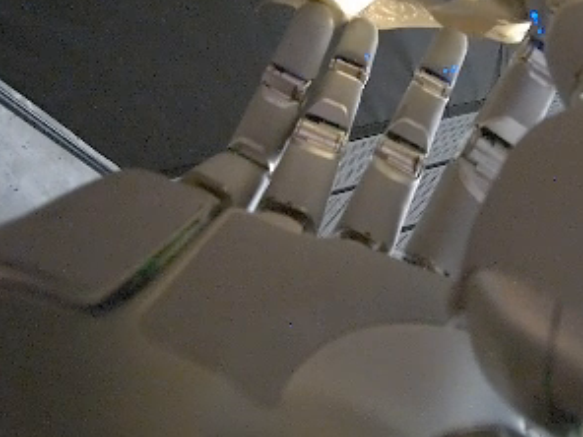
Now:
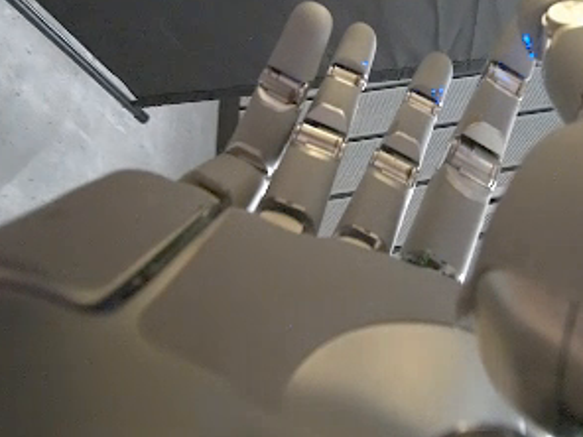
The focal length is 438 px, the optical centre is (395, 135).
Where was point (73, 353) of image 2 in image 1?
on the gripper
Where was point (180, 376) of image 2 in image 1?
on the gripper
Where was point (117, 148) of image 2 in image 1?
hidden
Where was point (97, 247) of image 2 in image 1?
on the gripper
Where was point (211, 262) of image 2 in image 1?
on the gripper
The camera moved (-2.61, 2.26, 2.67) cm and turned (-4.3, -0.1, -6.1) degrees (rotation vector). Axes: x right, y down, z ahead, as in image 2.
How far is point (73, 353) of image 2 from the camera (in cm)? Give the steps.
In image 1: it moves with the camera, so can't triangulate
Depth ≈ 4.8 cm
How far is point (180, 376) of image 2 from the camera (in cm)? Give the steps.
In image 1: it moves with the camera, so can't triangulate
Depth ≈ 5.0 cm
